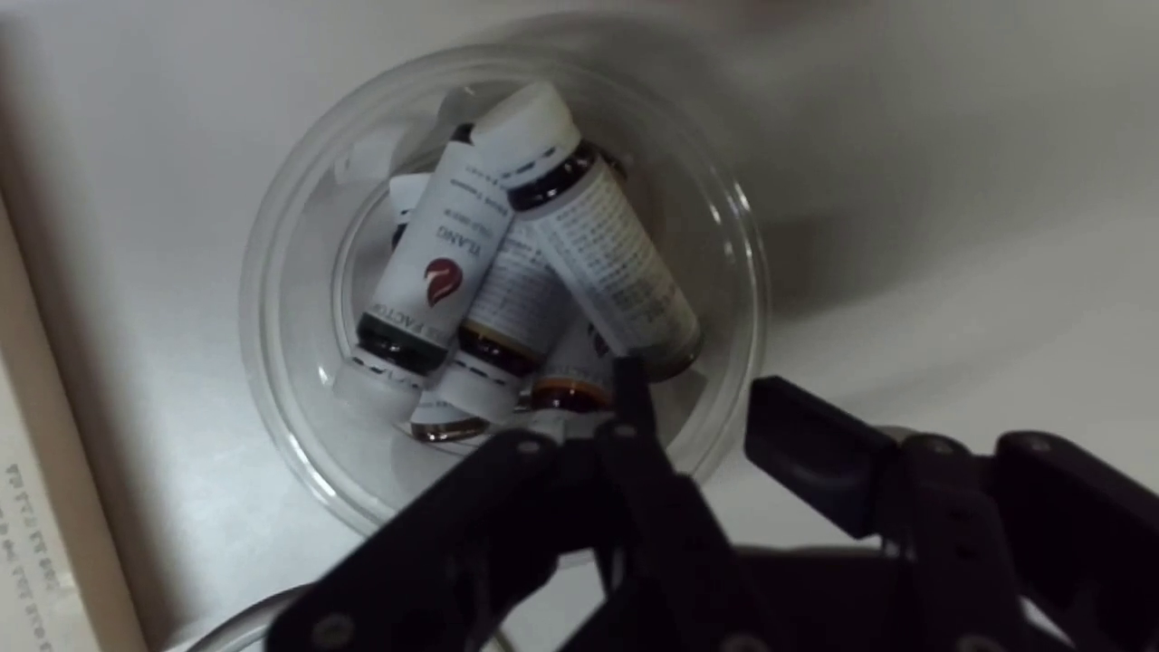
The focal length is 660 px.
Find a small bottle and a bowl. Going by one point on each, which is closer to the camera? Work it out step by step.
Small bottle: pixel (553, 173), depth ≈ 15.1 cm
Bowl: pixel (320, 238), depth ≈ 20.4 cm
Depths: 15.1 < 20.4
Closer to the camera: small bottle
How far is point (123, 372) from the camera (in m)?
0.197
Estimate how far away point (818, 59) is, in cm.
23.6
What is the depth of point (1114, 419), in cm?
28.4
